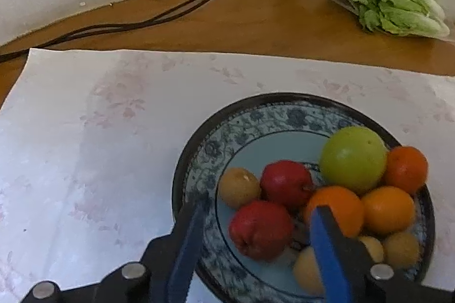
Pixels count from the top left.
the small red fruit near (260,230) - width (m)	0.032
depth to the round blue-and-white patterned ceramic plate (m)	0.226
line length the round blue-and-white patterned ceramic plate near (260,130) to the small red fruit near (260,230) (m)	0.091
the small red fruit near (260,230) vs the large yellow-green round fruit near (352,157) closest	small red fruit
